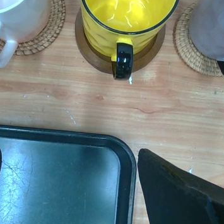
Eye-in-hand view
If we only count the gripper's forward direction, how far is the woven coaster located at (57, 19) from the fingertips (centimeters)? 21.3 cm
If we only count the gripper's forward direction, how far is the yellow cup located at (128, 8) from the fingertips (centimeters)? 21.1 cm
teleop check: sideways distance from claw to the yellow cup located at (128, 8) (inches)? right by 2.6 in
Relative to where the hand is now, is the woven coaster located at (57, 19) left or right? left
